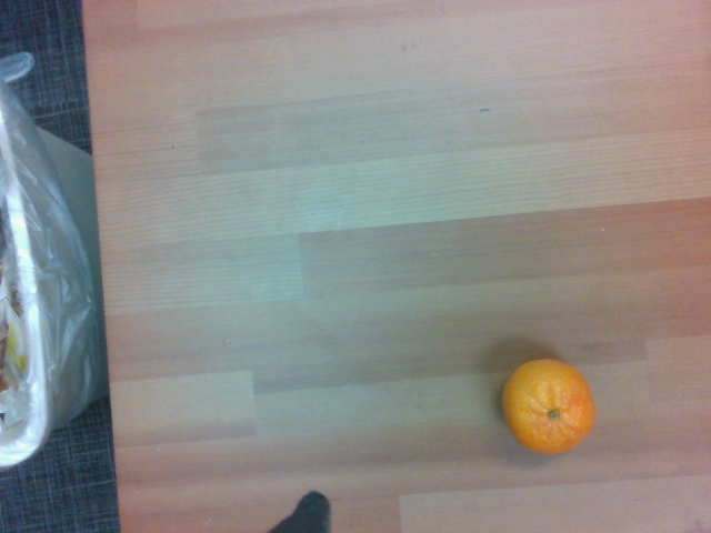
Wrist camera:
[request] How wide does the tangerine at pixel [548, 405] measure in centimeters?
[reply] 5.0 centimeters.
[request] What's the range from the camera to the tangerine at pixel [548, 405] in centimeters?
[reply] 37.6 centimeters.
